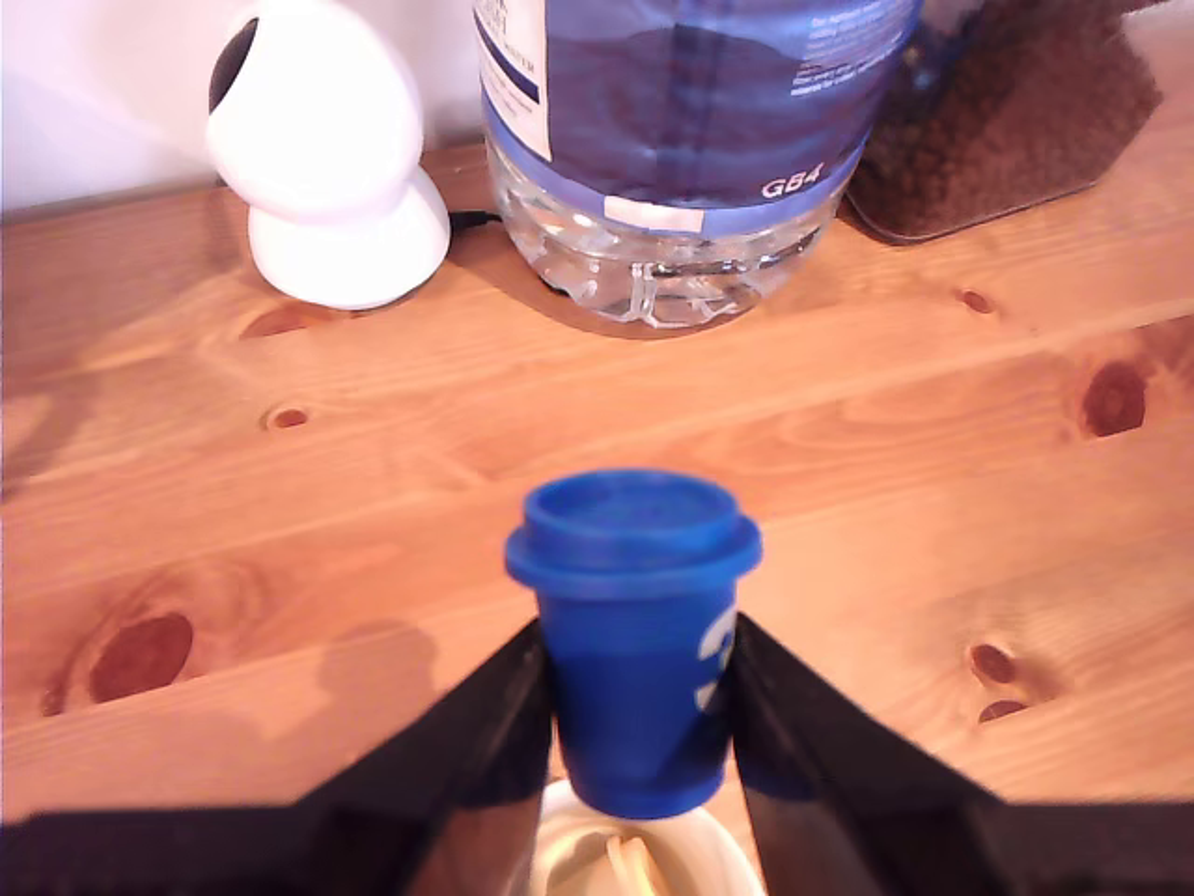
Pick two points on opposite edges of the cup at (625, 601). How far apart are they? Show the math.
Physical span: about 4.6 cm
Endpoints: (591, 804), (647, 471)
Apparent span = sqrt((647 - 591)^2 + (804 - 471)^2) = 338 px
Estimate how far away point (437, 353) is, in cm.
37.2
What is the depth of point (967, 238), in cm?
41.1
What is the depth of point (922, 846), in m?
0.061
